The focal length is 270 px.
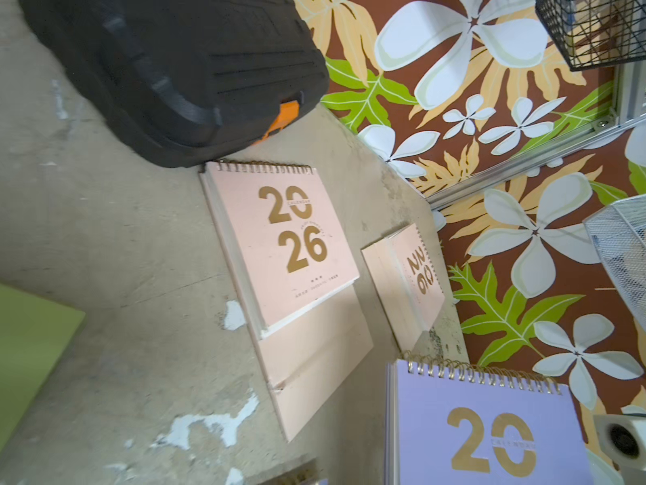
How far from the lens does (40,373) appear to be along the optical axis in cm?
11.3

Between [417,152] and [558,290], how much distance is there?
370 millimetres

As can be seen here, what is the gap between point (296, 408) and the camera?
21.0cm

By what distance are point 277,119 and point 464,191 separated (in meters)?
0.579

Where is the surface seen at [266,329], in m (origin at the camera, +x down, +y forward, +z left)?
(0.061, 0.201, 0.042)

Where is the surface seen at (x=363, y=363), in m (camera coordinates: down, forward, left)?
(0.118, 0.282, -0.043)

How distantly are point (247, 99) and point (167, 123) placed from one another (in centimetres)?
5.6

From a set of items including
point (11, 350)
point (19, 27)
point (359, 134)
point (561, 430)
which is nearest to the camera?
point (11, 350)

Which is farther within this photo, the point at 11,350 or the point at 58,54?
the point at 58,54

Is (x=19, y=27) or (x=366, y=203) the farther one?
(x=366, y=203)

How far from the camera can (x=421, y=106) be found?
503 millimetres

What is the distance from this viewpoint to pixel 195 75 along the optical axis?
165 millimetres

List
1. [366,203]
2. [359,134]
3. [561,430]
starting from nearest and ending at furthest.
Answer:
1. [561,430]
2. [366,203]
3. [359,134]

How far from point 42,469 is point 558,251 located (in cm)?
71.8

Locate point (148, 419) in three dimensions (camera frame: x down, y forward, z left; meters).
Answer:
(0.087, 0.142, 0.092)

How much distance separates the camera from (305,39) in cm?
26.4

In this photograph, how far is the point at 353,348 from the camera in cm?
27.5

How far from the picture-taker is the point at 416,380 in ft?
0.670

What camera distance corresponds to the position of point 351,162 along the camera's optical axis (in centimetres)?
42.4

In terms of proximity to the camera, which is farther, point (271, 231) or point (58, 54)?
point (271, 231)

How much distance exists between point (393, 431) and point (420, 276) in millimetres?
308

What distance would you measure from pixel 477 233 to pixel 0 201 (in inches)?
28.47

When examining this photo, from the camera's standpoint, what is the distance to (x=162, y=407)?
0.483 feet
